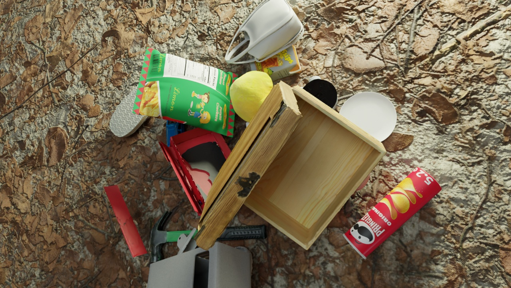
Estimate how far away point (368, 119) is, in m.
0.884
